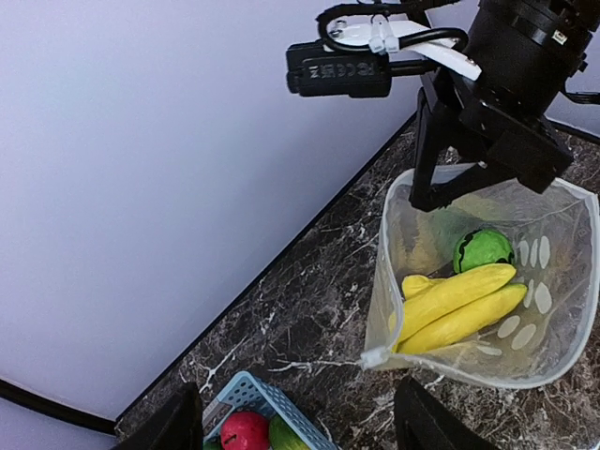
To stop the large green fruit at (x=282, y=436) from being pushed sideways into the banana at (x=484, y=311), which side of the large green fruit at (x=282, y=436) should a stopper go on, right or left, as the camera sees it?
Right
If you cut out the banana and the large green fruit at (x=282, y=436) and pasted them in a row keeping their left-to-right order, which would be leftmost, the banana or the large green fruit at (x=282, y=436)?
The large green fruit
